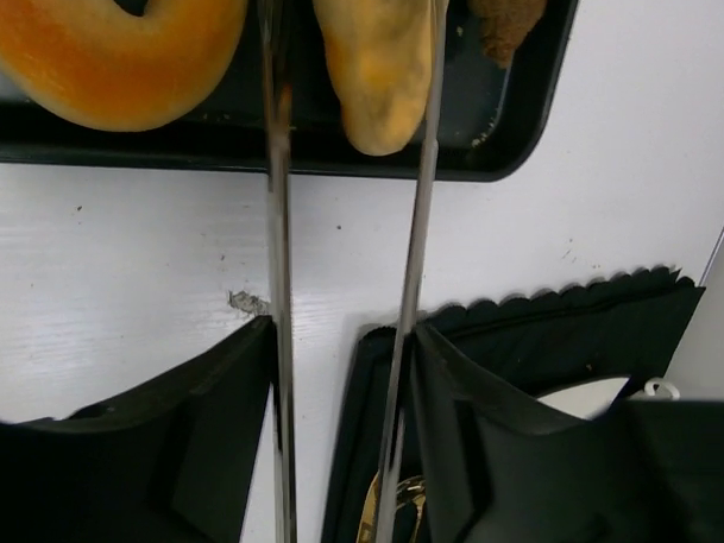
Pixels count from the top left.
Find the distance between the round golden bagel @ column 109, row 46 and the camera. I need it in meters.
0.135 meters

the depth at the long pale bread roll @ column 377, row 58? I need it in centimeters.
17.6 centimeters

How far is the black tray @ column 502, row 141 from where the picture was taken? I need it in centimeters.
27.3 centimeters

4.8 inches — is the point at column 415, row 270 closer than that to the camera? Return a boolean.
False

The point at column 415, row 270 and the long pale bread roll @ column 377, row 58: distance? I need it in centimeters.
13.1 centimeters

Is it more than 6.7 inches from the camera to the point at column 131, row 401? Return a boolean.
False

